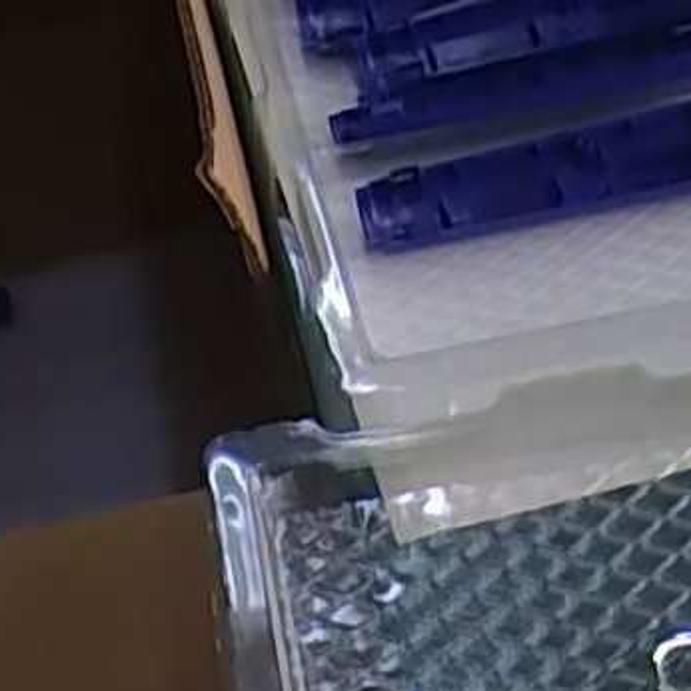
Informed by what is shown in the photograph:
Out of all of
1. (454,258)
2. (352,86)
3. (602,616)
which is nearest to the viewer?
(602,616)

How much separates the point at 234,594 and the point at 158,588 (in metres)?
0.192

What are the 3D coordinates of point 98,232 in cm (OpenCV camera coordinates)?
(-17.4, -7.9, 86.7)

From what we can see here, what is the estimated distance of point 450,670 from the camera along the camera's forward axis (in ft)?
1.148

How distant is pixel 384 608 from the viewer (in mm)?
361

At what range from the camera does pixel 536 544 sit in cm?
37.3

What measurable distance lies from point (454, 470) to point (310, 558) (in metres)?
0.052

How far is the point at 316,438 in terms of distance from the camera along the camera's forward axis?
14.34 inches

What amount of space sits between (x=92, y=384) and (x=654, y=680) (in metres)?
0.550

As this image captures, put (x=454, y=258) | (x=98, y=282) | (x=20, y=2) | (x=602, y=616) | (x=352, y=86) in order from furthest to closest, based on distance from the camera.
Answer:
(x=98, y=282) > (x=20, y=2) > (x=352, y=86) > (x=454, y=258) > (x=602, y=616)

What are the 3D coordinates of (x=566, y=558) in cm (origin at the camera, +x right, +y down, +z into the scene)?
(6.6, 6.3, 36.8)

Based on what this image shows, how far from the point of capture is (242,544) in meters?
0.347

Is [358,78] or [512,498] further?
[358,78]

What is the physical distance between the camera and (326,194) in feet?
1.500

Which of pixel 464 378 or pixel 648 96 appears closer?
pixel 464 378

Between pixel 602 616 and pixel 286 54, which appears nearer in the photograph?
pixel 602 616

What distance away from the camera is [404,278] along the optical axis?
44.1 cm

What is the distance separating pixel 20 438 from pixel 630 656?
21.84 inches

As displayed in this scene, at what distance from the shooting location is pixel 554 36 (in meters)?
0.499

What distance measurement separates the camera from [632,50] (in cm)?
49.3

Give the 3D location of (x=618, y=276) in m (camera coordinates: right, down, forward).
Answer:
(0.096, -0.024, 0.441)

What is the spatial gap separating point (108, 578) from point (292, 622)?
0.181 meters

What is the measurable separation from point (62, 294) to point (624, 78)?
0.498 metres
